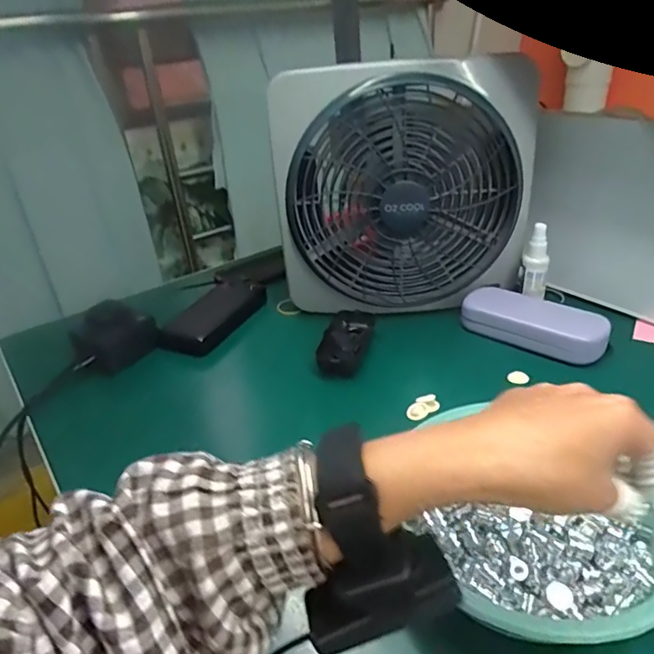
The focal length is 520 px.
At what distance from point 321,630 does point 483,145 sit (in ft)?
1.74

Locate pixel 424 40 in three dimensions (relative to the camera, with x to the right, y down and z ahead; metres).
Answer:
(0.382, -1.118, 2.037)

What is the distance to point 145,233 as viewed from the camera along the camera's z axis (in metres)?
1.63

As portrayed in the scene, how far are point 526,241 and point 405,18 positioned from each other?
1694 millimetres

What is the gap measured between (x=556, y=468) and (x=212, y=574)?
15.2cm

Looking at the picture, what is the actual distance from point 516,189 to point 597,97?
2.04 meters

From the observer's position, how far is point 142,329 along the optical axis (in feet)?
2.11

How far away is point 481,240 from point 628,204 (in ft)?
0.54

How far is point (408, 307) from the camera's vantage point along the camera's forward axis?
695 millimetres

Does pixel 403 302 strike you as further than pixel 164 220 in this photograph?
No

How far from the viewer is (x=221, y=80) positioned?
1.55 metres

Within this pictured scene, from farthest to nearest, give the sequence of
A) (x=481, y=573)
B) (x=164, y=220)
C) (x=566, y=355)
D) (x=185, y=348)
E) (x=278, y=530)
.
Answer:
1. (x=164, y=220)
2. (x=185, y=348)
3. (x=566, y=355)
4. (x=481, y=573)
5. (x=278, y=530)

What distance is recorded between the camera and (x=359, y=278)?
26.60 inches

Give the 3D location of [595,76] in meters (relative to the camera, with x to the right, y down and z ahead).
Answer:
(1.132, -1.055, 2.198)

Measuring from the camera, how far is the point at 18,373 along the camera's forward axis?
0.80 meters

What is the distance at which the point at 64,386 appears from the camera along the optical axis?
23.43 inches

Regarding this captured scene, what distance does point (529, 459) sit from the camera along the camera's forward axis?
22.5 centimetres

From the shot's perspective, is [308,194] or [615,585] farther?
[308,194]

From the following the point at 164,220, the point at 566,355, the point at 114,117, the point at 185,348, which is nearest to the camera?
the point at 566,355

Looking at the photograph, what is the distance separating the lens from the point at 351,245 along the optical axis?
25.73 inches

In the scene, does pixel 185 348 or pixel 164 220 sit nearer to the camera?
pixel 185 348

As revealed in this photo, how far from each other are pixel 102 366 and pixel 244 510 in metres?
0.46

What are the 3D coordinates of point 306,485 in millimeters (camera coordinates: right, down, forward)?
(-9, 69, 228)
